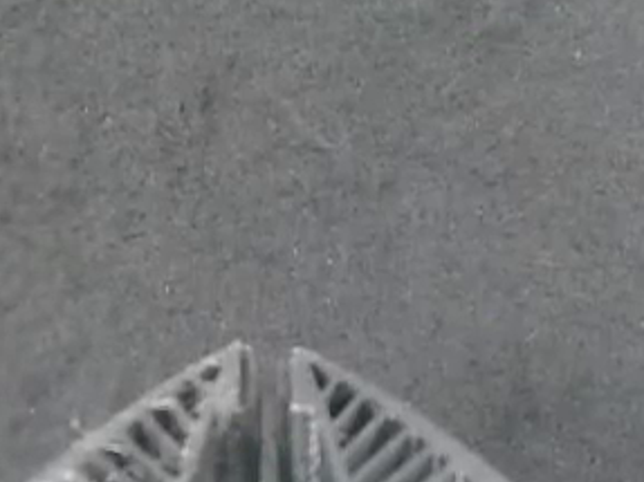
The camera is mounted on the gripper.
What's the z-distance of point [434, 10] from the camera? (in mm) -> Approx. 233 millimetres
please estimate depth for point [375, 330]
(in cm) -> Approx. 19.4 centimetres
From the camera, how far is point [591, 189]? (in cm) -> Approx. 21.2 centimetres
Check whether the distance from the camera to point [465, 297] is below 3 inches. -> No
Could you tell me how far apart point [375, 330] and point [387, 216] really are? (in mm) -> Approx. 26 millimetres
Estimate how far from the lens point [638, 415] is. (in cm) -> Approx. 18.9 centimetres
